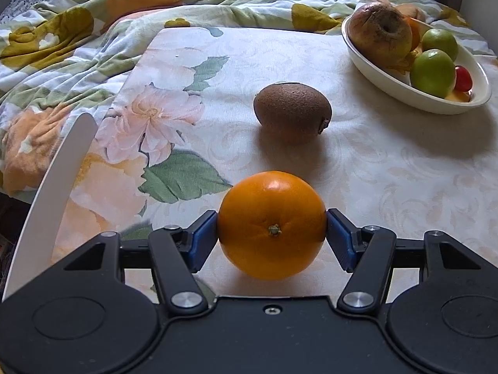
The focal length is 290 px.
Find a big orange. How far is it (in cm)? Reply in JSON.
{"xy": [272, 225], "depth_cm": 12.2}
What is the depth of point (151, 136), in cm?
22.9
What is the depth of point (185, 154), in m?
0.221
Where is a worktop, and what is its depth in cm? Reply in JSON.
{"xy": [409, 174], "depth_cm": 22.2}
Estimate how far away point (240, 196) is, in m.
0.131
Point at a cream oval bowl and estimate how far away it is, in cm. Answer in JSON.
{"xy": [420, 96], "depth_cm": 23.9}
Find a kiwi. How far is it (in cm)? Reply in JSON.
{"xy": [292, 113], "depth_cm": 21.0}
